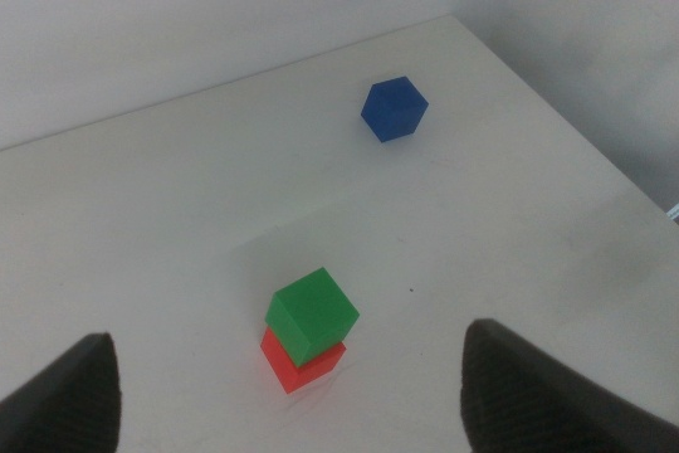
What is the depth gap between the gripper fingertips and the green cube at [311, 316], along the approach direction only? In centimeters, please.
Only counting the approach direction, the green cube at [311, 316] is forward of the fingertip plane by 26.7 centimeters.
Can you see if the green cube at [311, 316] is left of the fingertips? (Y/N)
N
